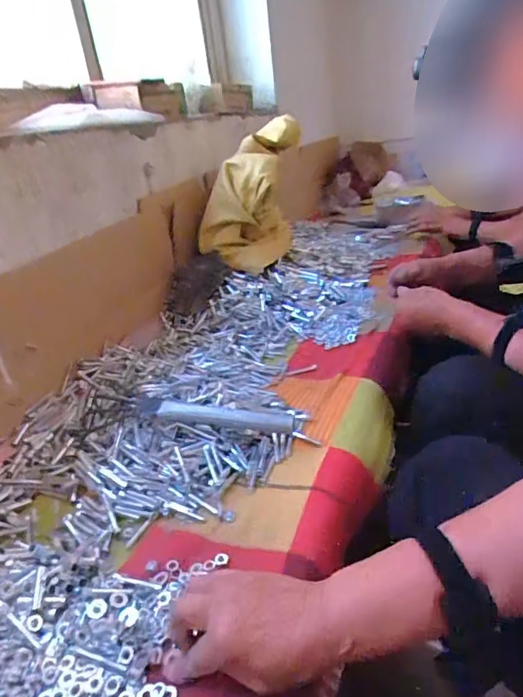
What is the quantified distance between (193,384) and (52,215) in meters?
0.386

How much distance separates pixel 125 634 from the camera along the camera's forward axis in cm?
43.1

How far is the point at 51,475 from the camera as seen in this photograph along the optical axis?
65.2 cm

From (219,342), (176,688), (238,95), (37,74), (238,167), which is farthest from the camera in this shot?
(238,95)

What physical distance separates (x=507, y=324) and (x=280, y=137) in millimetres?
824

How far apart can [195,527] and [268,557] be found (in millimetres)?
96

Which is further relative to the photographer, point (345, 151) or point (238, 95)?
point (345, 151)

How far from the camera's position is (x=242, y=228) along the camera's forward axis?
1134 millimetres

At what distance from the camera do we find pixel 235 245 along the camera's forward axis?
1.139m

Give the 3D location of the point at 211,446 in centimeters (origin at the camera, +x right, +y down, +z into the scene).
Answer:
(-6.6, 12.9, 63.9)

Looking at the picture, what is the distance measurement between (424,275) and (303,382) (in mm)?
346

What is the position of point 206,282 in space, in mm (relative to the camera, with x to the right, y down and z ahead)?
(-121, -144, 1053)

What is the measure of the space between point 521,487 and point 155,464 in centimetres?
41.6

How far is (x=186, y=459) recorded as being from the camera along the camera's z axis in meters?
0.618

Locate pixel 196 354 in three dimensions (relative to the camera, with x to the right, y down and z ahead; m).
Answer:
(-0.117, 0.010, 0.866)

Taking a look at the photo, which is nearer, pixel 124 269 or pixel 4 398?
pixel 4 398

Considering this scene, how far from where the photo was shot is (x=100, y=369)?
0.838m

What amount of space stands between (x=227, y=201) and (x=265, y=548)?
2.759 feet

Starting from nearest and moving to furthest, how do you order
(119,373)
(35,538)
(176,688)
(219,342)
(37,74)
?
(176,688)
(35,538)
(119,373)
(219,342)
(37,74)

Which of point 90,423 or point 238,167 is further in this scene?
point 238,167

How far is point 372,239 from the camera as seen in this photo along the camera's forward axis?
5.360ft

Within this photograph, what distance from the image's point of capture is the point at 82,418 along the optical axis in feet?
2.383

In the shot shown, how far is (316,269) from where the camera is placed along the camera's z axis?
1285mm
